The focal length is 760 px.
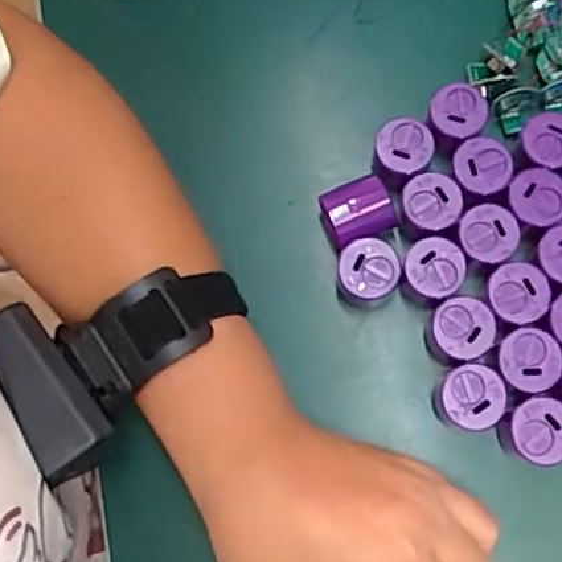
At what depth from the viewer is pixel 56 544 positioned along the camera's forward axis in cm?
29.9

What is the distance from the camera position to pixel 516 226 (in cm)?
34.1

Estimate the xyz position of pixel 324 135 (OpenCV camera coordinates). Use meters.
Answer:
(0.023, -0.077, 0.393)

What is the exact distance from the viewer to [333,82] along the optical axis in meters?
0.399

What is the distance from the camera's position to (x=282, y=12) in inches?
16.34

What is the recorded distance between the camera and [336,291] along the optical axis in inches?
14.61

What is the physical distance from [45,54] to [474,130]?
19.8cm

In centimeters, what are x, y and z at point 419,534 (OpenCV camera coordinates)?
(5.3, 9.4, 28.9)

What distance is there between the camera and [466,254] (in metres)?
0.343

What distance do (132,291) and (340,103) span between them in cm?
16.0

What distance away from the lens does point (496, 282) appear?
336 millimetres

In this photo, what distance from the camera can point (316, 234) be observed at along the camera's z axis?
379mm

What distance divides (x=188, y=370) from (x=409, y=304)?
0.117 metres

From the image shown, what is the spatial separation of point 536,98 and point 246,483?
0.230 meters

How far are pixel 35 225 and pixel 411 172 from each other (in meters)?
0.168

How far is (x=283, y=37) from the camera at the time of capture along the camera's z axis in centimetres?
41.3

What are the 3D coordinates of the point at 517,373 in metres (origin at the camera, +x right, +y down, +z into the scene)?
(0.104, 0.040, 0.329)

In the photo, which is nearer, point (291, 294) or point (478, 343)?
point (478, 343)

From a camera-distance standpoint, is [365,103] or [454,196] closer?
[454,196]

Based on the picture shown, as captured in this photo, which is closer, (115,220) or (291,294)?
(115,220)

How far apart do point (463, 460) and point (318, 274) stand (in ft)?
0.367
